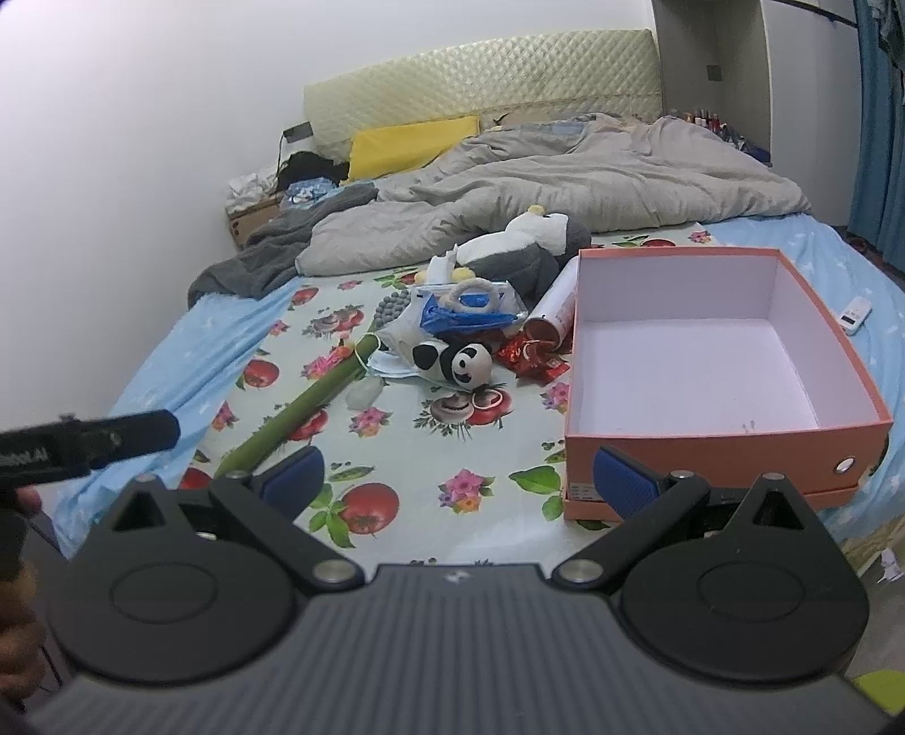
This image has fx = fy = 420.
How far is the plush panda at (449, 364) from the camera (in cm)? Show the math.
True span ≈ 9.8 cm
Endpoints: (415, 362), (491, 368)
Span in pixels = √((491 − 415)² + (368 − 362)²) = 76 px
Distance = focal length × true span / span in pixels = 420 × 9.8 / 76 = 54.2 cm
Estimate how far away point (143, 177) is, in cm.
128.9
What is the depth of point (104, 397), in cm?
112.3
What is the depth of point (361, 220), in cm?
102.4
